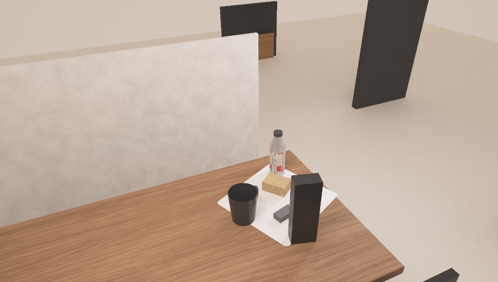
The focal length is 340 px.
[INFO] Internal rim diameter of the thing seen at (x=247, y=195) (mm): 85
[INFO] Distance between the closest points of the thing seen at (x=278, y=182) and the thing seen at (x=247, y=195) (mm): 68
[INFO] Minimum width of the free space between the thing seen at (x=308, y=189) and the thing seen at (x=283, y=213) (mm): 45
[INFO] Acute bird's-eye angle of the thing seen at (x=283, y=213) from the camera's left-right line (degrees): 40
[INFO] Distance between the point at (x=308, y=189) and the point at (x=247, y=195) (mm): 253
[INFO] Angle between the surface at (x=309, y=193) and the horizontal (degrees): 90
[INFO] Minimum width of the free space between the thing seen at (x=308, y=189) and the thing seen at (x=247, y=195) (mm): 102
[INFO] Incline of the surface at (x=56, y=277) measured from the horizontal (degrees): 0
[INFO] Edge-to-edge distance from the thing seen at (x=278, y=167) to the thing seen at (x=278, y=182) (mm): 26
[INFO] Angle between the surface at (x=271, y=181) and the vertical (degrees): 89
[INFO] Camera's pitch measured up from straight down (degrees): 58
